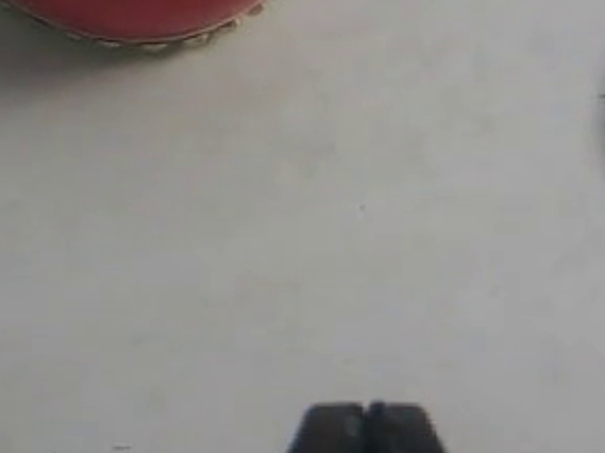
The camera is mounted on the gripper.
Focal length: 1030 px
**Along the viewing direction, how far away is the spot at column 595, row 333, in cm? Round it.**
32 cm

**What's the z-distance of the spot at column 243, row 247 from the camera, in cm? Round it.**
32 cm

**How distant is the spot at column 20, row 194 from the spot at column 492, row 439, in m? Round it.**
0.16 m

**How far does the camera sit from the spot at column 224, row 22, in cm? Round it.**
35 cm

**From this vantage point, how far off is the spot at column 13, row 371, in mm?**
300 mm

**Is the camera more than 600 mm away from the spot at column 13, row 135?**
no

